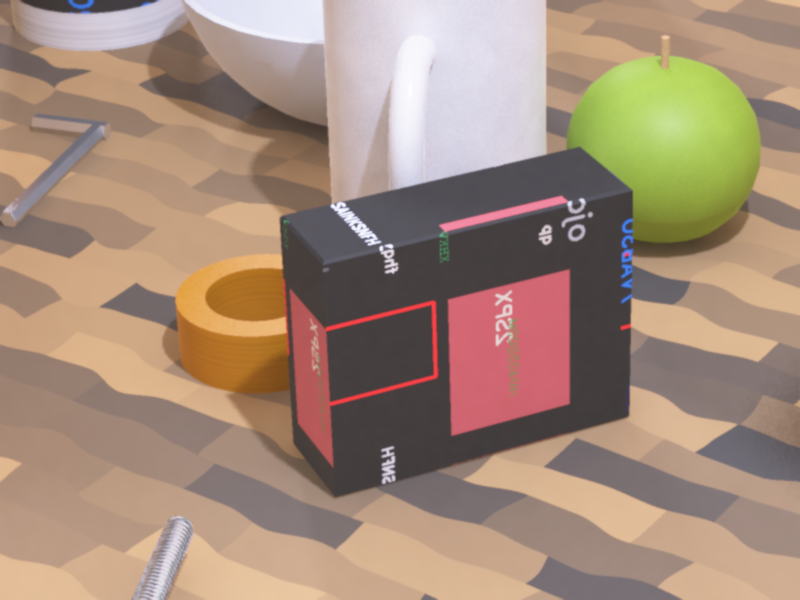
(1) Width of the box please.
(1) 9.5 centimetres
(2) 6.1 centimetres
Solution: (1) 9.5 centimetres
